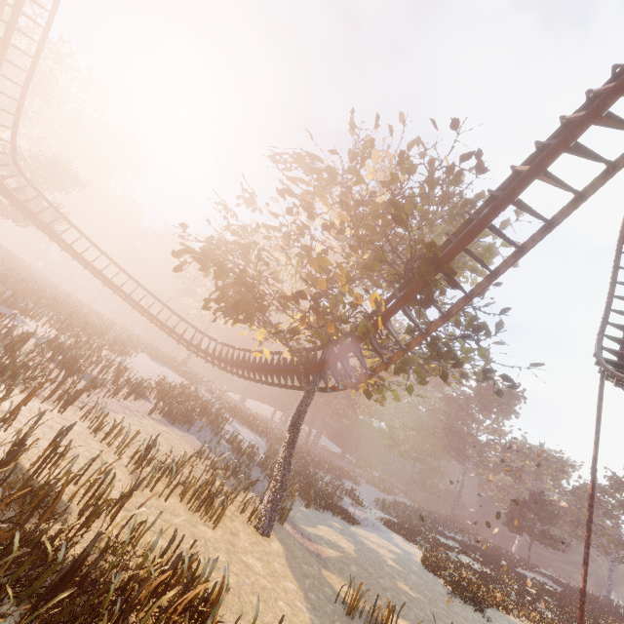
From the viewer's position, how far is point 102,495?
7938 millimetres

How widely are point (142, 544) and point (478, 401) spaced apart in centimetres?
6321

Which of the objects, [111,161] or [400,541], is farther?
[111,161]

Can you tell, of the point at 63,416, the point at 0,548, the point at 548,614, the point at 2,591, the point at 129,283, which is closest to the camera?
the point at 2,591

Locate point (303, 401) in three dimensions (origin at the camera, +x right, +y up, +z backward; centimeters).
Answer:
(-40, -426, -1489)

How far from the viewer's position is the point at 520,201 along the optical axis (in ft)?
28.7

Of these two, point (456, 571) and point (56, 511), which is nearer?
point (56, 511)

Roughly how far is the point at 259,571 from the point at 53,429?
7991 mm

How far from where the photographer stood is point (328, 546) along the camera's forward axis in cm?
1609

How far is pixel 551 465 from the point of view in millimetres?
58531

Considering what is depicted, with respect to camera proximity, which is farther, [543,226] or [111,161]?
[111,161]

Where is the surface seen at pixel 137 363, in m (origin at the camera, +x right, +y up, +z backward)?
(-17.00, -5.00, -30.47)

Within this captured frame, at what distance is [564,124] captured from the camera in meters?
9.27

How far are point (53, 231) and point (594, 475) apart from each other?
33.7 m

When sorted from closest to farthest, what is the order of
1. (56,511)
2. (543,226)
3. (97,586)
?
(97,586), (56,511), (543,226)

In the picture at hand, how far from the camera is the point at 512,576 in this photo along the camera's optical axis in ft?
94.1

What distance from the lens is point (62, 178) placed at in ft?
103

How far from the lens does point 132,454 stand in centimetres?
1177

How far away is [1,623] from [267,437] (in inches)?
1494

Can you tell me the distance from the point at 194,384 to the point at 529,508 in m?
45.9

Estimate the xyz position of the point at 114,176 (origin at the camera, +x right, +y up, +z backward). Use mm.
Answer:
(-37059, 25347, -58562)

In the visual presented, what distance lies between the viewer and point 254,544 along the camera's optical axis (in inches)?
456

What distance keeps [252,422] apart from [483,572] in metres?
25.6
